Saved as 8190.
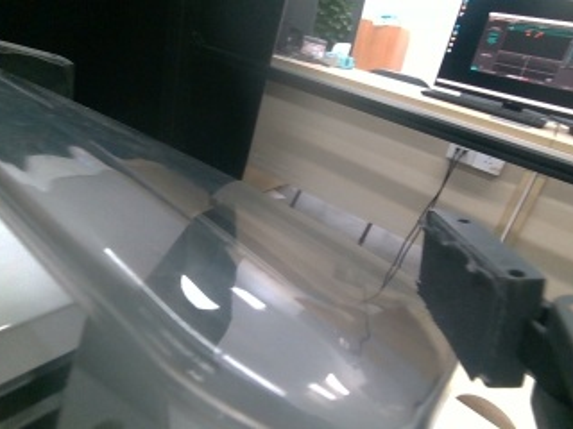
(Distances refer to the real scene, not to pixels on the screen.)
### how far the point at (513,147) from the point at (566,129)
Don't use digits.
sixty-five centimetres

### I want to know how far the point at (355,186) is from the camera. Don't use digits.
one hundred fifty-two centimetres

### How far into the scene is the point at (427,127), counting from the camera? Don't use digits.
ninety-five centimetres

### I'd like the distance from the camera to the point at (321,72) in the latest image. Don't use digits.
one hundred forty-three centimetres

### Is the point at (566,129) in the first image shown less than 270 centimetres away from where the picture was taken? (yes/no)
yes

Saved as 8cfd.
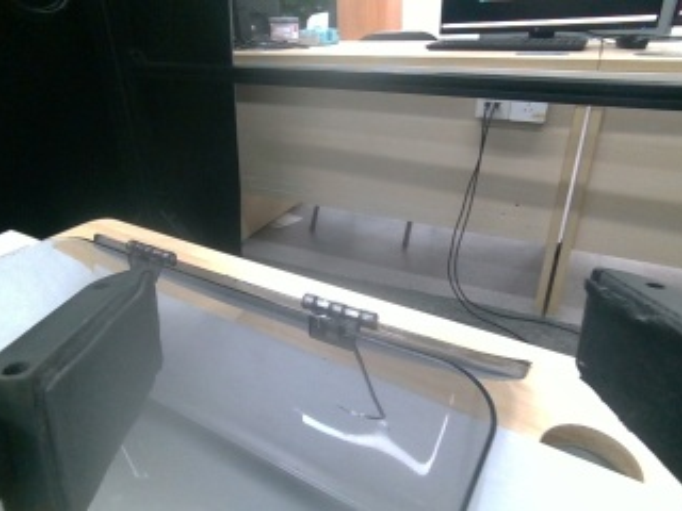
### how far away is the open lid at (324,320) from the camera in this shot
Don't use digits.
eighteen centimetres

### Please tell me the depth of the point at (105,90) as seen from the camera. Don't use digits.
one hundred thirty centimetres

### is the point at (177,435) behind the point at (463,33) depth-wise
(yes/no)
no

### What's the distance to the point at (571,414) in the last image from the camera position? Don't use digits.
twenty-eight centimetres

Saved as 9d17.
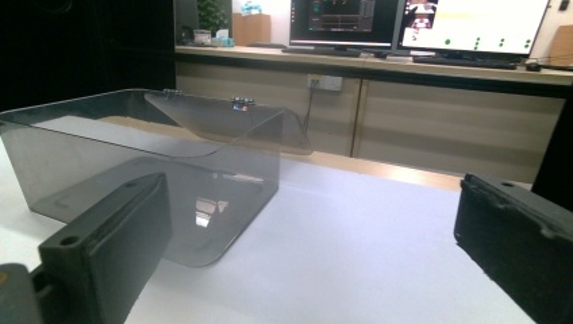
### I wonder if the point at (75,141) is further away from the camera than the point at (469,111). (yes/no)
no

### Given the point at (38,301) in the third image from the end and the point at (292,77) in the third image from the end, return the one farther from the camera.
the point at (292,77) in the third image from the end

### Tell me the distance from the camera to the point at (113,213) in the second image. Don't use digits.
one hundred fifty centimetres

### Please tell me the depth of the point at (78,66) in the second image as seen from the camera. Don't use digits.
one hundred twenty-nine centimetres

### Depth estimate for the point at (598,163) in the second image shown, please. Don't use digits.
one hundred seventeen centimetres

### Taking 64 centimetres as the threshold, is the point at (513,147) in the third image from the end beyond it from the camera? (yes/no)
yes

